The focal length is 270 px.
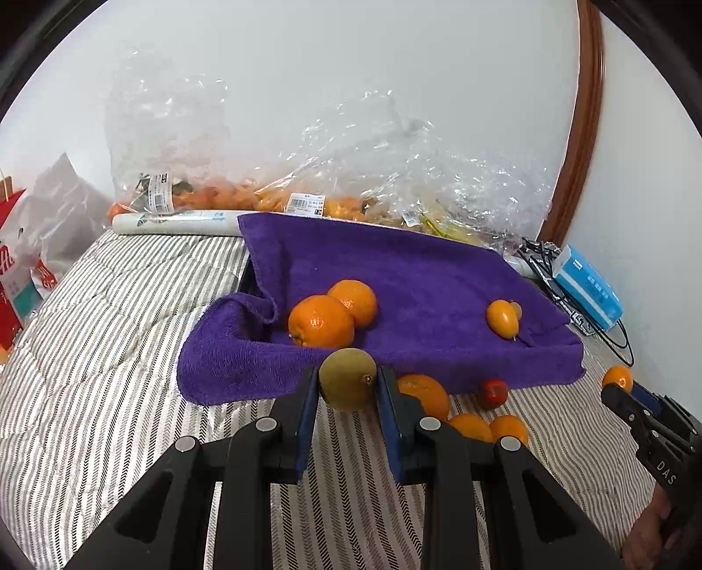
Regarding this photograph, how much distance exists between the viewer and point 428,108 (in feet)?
1.240

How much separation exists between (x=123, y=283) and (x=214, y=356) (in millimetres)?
177

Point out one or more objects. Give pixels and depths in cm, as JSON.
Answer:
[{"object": "small greenish-brown kiwi-like fruit", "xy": [348, 379], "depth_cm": 11.0}]

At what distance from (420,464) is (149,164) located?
15.30 inches

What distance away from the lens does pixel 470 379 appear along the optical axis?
0.177 meters

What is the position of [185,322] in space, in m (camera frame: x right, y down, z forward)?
(-0.130, 0.014, 0.191)

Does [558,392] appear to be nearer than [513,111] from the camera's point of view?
Yes

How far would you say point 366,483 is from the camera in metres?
0.124

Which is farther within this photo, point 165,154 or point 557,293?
point 557,293

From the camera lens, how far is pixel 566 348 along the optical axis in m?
0.196

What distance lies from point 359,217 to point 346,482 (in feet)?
1.105

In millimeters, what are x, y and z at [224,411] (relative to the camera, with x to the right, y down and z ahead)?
(-73, 65, 142)

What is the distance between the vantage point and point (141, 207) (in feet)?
0.843

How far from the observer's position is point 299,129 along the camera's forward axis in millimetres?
358

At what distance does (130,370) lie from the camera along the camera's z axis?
0.141 meters

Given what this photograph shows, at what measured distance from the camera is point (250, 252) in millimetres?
218

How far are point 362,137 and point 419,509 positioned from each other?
44.7cm

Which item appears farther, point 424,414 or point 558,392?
point 558,392
